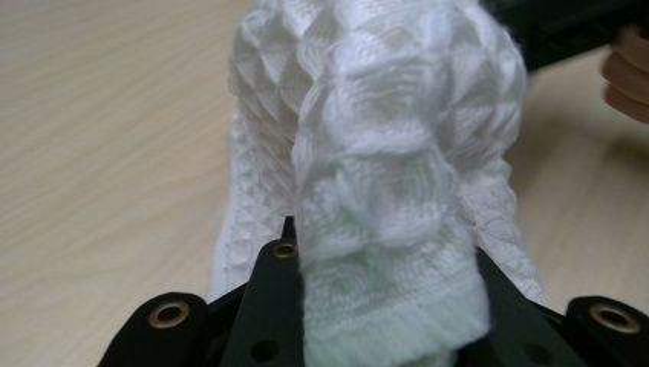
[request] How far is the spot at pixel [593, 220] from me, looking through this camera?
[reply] 15.8cm
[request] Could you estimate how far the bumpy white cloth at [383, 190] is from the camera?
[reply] 6.2cm
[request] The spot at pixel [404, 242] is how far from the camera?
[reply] 6.0cm
